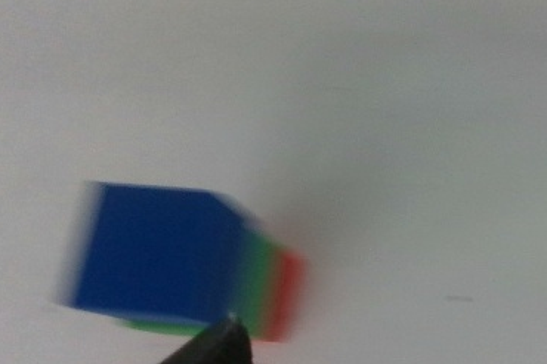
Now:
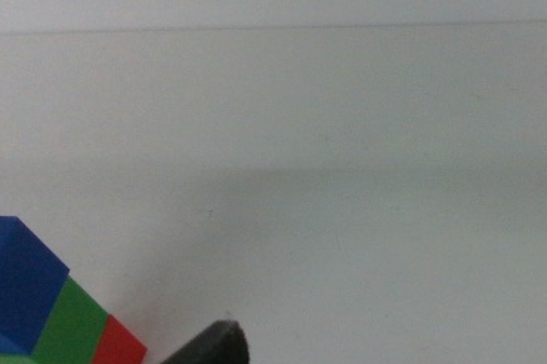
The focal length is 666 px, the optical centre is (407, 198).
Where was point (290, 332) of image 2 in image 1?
[443, 241]
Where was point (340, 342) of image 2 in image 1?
[500, 252]
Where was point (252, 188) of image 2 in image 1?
[366, 63]
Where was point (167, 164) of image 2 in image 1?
[256, 29]
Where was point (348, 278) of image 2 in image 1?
[497, 178]
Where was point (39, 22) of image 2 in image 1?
out of view
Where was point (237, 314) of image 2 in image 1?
[380, 220]
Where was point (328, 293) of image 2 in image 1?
[479, 196]
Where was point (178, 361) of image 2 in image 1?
on the gripper
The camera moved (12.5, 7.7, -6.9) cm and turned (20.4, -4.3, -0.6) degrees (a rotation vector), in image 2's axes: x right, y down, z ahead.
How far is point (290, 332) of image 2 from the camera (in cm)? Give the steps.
In image 1: (443, 241)
Lens distortion: small
Corrected for the turn = (443, 241) rotated by (-20.4, 4.3, 0.6) degrees = (498, 498)
Disparity in x = 498 - 290 = 208 px
Pixels from centre = 498 - 407 = 91 px
Depth = (focal length * move right - pixels from centre * move ahead) / disparity = (666 * 12.5 - 91 * (-6.9)) / 208 = (8325 - (-627.9)) / 208 = 8952.9 / 208 = 43.0 cm
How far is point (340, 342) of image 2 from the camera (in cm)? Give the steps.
In image 1: (500, 252)
Lens distortion: small
Corrected for the turn = (500, 252) rotated by (-20.4, 4.3, 0.6) degrees = (562, 513)
Disparity in x = 562 - 340 = 222 px
Pixels from centre = 562 - 407 = 155 px
Depth = (focal length * move right - pixels from centre * move ahead) / disparity = (666 * 12.5 - 155 * (-6.9)) / 222 = (8325 - (-1069.5)) / 222 = 9394.5 / 222 = 42.3 cm
